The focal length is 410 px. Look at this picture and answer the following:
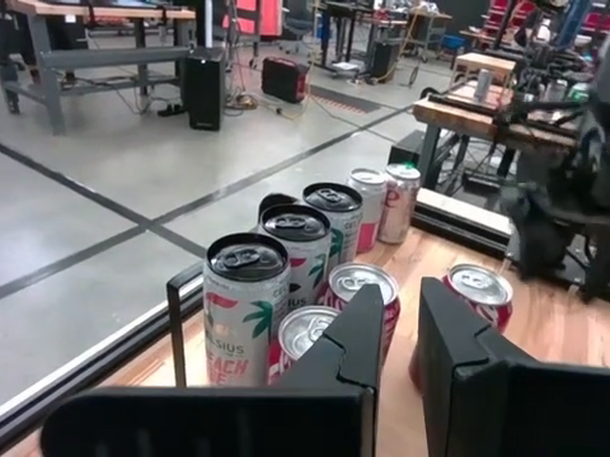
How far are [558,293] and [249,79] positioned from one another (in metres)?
4.85

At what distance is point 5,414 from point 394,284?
13.44 inches

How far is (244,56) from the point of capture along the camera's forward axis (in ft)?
17.76

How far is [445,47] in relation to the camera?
17.512ft

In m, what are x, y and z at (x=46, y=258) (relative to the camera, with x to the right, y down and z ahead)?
(-1.111, 0.130, 1.884)

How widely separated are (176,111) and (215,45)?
1.01 m

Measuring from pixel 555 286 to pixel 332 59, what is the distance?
559.5 cm

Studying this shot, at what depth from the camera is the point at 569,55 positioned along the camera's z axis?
1717mm

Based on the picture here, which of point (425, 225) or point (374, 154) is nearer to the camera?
point (425, 225)

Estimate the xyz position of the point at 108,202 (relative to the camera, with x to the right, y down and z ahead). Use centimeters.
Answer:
(-106.2, -14.2, 235.2)

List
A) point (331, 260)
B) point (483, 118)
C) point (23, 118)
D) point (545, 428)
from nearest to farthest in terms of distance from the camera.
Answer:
point (545, 428)
point (331, 260)
point (483, 118)
point (23, 118)

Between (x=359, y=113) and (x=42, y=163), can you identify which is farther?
(x=359, y=113)

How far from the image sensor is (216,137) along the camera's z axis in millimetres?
3364

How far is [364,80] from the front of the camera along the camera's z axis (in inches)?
218.57

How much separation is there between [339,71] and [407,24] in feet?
3.43

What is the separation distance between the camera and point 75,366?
418 millimetres

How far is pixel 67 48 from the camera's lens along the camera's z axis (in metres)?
3.16

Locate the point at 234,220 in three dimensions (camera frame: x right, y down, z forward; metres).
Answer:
(-0.379, -0.045, 2.304)

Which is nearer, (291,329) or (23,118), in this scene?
(291,329)

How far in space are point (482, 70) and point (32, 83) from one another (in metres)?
3.26

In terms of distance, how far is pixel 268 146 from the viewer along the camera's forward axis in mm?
3319

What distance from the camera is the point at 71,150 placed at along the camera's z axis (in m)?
2.87

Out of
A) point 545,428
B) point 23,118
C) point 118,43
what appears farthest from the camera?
point 118,43
